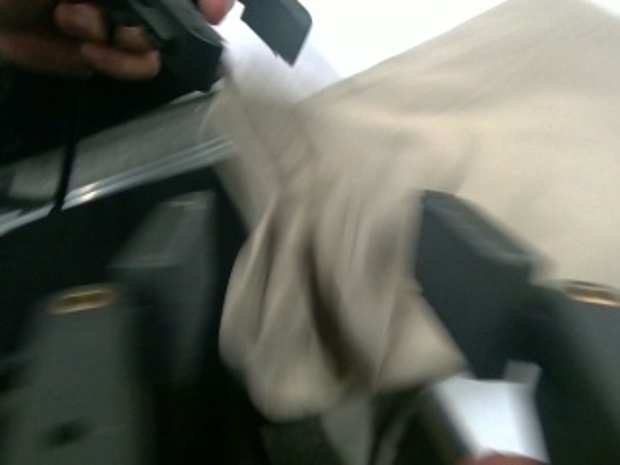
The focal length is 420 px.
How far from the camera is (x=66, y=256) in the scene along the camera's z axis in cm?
32.1

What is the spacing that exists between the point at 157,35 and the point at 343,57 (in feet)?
0.512

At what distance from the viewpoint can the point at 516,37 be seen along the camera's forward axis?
28.0 centimetres

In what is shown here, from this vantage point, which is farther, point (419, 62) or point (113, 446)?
point (419, 62)

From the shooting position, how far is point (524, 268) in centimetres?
7.5

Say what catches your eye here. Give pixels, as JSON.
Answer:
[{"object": "bunched cloth", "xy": [553, 126]}]

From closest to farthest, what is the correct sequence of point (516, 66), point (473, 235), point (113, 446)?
point (113, 446) < point (473, 235) < point (516, 66)

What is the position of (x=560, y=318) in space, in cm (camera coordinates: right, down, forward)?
(3.9, 1.3, 6.8)

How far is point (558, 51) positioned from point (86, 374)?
31.0cm

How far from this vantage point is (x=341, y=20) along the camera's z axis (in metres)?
0.323

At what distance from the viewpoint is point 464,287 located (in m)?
0.087

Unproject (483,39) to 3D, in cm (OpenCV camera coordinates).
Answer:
(11.3, -12.7, 28.3)

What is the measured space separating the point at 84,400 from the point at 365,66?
274mm

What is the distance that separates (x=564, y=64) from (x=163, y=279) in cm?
28.2

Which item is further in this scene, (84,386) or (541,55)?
(541,55)

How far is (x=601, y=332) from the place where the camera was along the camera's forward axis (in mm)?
65

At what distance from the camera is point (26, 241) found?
1.070 ft

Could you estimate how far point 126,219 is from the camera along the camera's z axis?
0.349 meters
